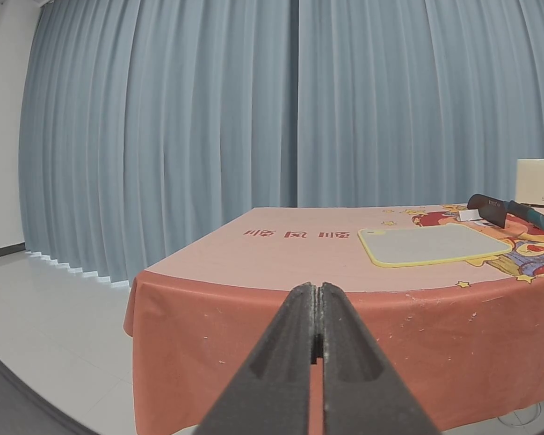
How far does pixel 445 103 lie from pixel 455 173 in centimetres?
39.7

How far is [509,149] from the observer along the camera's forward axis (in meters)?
0.959

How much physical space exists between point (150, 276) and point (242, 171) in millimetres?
1083

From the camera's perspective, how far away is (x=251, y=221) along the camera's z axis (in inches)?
26.92

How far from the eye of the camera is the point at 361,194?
1239mm

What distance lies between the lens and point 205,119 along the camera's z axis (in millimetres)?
1383

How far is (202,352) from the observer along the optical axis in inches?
12.24

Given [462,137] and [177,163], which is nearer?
[462,137]

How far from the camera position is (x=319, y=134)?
4.024 ft

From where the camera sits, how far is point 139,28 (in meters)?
1.357

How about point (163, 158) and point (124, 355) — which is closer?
point (124, 355)

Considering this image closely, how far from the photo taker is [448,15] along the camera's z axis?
2.830 feet

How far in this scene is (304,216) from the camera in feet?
2.320

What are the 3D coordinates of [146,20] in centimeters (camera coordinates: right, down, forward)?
(-99.3, -136.9, 133.5)

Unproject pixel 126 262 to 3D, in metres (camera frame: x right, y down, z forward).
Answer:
(-1.021, 0.345, 1.638)

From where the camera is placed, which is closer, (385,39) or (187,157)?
(385,39)

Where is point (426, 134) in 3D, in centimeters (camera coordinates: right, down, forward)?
(81.6, -41.3, 107.4)

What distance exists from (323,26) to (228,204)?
1.176 meters

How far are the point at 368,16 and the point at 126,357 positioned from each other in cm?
215.9

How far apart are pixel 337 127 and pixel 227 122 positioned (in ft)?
2.062

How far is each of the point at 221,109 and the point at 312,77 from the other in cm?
55.0
